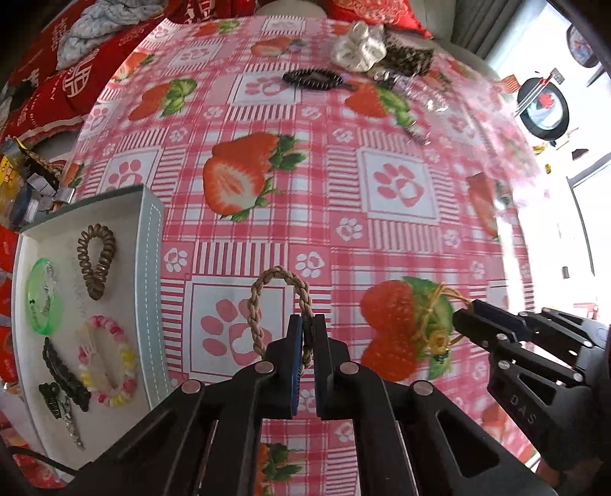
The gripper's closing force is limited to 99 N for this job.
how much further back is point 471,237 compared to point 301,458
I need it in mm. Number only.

58

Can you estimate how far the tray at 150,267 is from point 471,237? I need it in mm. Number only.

269

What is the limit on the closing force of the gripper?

99 N

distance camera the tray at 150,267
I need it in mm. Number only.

133

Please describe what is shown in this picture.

Black robotic grippers are positioned over a table covered in a pink and white strawberry-patterned cloth, with hair ties scattered on it and a box of hair accessories and a bracelet on the left.

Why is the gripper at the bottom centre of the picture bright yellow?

The gripper at the bottom centre is black, not yellow.

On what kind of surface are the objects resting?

A table with a patterned cover

